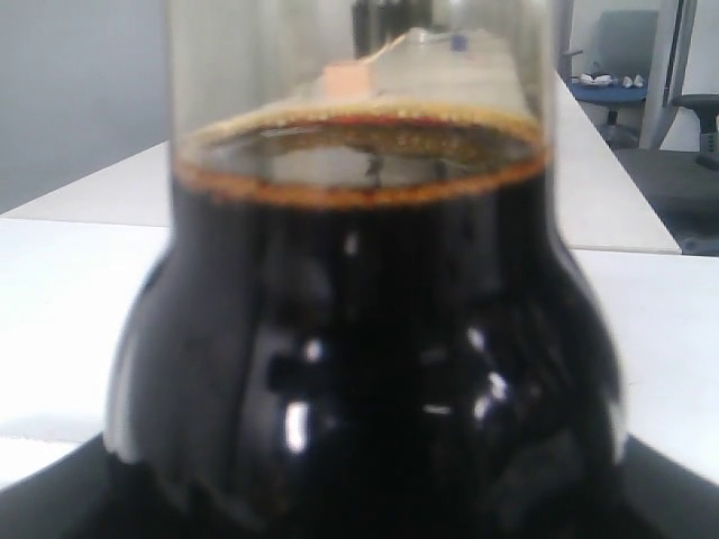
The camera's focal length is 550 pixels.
Prompt: Quick one: depth of the point at x=110, y=210?
(A) 204 inches
(B) 101 inches
(C) 24 inches
(D) 50 inches
Response: C

Prompt: I want to know how far the point at x=713, y=40 is from the camera.
(A) 78 inches
(B) 39 inches
Response: A

Prompt: In this picture, how far from the camera is the point at x=83, y=414?
(A) 25 inches
(B) 12 inches
Response: B

Prompt: From the camera's point of view, how much farther is the point at x=670, y=181 than the point at x=45, y=40?
(A) 34 inches
(B) 22 inches
Response: B

Prompt: is the camera less than 6.5 inches away from the point at x=75, y=408
(A) Yes
(B) No
Response: B

Prompt: Let me check the distance from the point at x=713, y=40 to the point at x=670, y=181.
(A) 57 inches
(B) 113 inches
(C) 29 inches
Response: C

